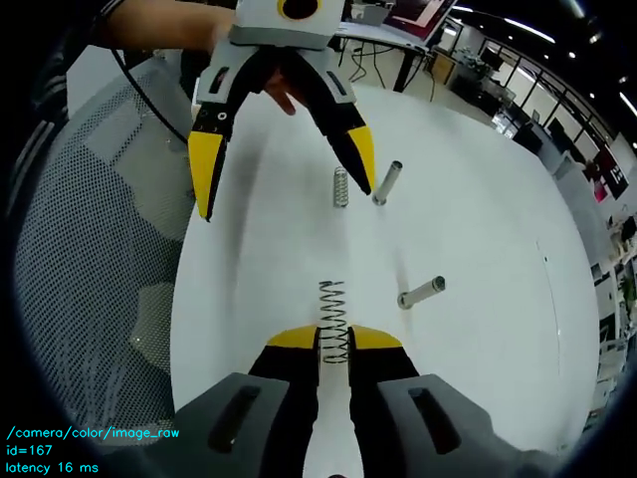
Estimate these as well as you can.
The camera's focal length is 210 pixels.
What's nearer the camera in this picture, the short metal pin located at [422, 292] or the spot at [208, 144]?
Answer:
I'd say the spot at [208, 144].
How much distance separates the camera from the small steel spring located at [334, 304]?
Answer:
That's 6.8 inches.
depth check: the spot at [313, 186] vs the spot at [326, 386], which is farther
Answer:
Probably the spot at [313, 186].
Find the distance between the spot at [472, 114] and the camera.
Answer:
Estimated at 107.8 inches.
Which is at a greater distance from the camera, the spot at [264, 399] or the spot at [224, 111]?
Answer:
The spot at [224, 111] is farther.
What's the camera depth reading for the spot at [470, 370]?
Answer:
It's about 5.9 inches away.
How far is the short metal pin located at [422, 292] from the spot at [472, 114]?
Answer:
Approximately 170.9 inches.
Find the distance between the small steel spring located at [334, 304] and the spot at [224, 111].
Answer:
That's roughly 6.6 inches.
